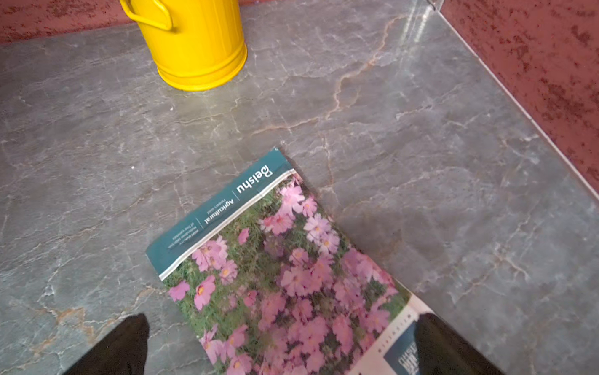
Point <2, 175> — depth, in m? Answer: approximately 0.211 meters
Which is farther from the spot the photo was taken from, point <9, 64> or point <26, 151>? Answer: point <9, 64>
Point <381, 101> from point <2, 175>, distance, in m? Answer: approximately 0.323 meters
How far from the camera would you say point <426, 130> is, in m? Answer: approximately 0.240 meters
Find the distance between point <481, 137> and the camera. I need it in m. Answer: approximately 0.238 meters
